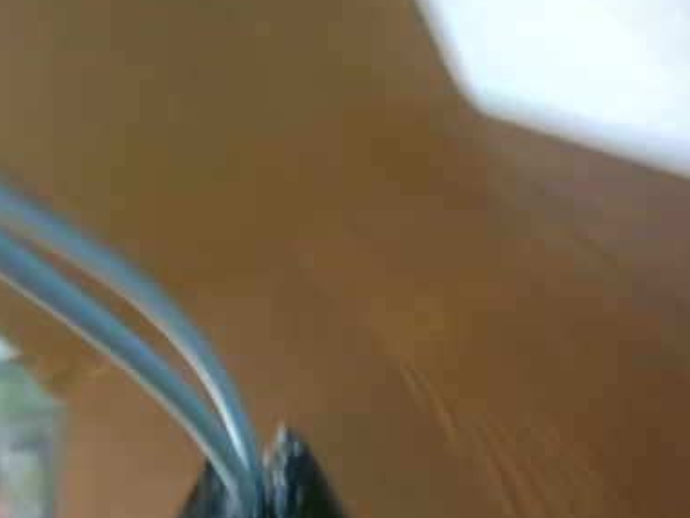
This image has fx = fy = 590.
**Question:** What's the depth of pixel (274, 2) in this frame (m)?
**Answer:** around 0.798 m

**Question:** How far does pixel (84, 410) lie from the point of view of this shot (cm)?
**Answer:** around 80.0 cm

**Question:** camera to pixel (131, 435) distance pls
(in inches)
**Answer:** around 27.8 in

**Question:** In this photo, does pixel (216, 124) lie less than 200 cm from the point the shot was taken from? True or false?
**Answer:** true

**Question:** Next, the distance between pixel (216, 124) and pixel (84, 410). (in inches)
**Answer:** around 18.0 in

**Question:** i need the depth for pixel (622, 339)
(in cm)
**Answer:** around 50.0 cm

